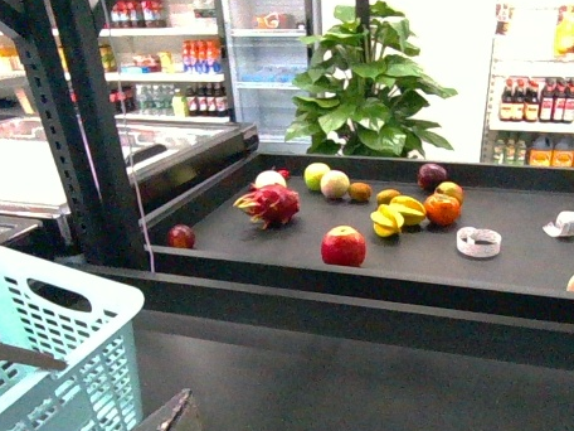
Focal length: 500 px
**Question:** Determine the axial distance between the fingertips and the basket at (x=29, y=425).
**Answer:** 21.3cm

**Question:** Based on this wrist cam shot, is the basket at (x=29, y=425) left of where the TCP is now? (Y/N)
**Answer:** Y

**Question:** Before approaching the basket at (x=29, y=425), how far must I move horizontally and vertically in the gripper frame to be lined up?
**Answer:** 26.8cm to the left / 22.3cm down

